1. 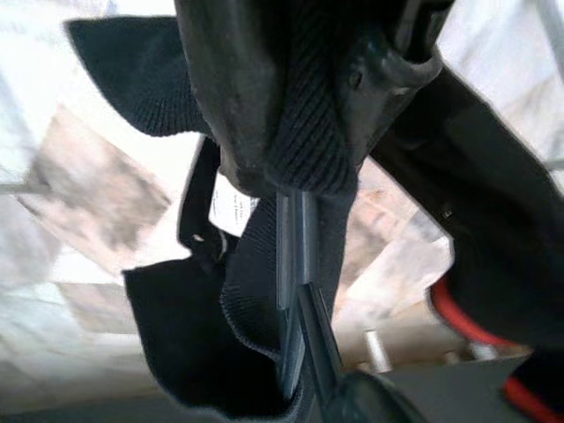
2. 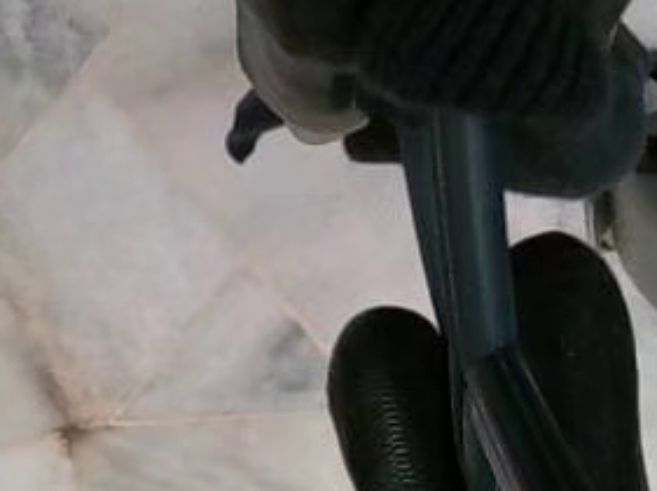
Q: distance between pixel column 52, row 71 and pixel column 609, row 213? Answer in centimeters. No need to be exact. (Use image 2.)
52
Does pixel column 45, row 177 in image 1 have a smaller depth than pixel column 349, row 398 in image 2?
No.
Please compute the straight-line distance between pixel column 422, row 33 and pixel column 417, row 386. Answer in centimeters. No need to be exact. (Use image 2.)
6
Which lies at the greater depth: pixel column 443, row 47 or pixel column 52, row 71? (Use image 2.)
pixel column 52, row 71
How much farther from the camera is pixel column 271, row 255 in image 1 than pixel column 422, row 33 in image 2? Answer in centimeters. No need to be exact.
6
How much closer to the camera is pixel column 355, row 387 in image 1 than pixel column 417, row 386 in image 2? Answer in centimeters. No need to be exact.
5
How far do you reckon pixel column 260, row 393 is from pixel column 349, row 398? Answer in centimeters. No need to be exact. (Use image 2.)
79
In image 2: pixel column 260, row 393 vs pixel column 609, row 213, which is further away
pixel column 260, row 393
